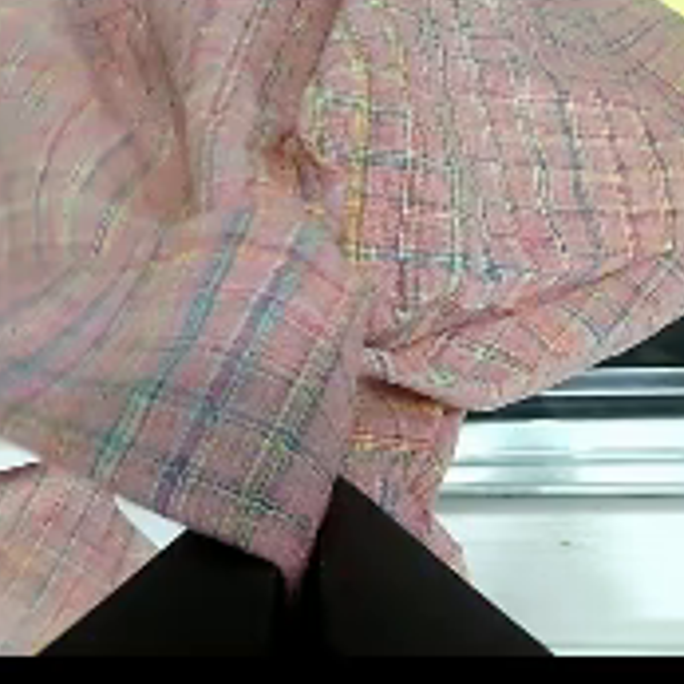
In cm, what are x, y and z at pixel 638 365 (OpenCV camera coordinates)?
(13.5, 1.1, 42.3)

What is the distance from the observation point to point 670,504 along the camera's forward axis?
0.44 m

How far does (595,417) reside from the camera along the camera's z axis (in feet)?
1.42

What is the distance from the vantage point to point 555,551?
17.68 inches

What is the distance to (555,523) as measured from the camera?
446 millimetres

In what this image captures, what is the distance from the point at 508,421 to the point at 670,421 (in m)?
0.07

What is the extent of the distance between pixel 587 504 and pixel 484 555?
0.183 ft

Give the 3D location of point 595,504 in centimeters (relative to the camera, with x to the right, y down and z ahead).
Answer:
(12.2, 7.8, 44.3)

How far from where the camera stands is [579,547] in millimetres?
448

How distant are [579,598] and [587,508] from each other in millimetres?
49

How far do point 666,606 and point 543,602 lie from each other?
0.192ft

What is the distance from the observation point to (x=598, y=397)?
430 mm

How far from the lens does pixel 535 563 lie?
451mm

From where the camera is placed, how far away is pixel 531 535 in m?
0.45

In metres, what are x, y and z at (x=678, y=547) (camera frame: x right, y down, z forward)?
(0.162, 0.100, 0.446)

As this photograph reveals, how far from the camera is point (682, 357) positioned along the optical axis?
1.381 ft
